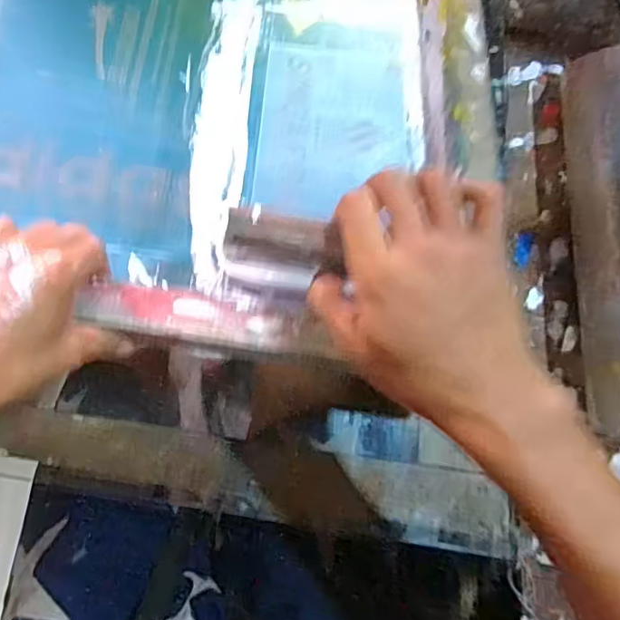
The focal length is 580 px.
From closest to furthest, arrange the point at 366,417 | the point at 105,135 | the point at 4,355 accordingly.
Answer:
1. the point at 4,355
2. the point at 105,135
3. the point at 366,417

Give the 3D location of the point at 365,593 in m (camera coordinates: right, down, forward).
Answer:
(0.036, 0.211, 0.491)

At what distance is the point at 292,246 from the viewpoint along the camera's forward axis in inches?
12.74

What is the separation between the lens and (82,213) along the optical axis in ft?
1.39

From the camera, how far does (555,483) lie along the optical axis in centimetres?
29.6

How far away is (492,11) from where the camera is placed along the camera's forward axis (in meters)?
0.58

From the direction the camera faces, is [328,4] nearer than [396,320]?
No

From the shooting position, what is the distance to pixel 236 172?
454 millimetres

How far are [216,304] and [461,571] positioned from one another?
289 mm

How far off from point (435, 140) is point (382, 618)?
373mm

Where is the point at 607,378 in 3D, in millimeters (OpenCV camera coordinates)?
(213, 45, 488)

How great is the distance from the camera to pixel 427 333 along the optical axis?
296mm

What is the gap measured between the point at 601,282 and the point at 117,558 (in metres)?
0.44

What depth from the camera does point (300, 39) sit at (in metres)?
0.51

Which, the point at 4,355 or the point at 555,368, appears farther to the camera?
the point at 555,368

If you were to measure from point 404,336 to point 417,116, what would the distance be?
0.27 meters

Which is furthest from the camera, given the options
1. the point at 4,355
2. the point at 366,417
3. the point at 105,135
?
the point at 366,417

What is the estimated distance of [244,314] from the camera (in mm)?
375

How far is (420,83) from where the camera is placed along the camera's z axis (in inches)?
20.14

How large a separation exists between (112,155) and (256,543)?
34.2 cm

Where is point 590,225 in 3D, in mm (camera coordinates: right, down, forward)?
(217, -73, 505)

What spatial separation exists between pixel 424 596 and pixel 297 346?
24.0 centimetres

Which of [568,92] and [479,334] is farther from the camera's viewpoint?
[568,92]
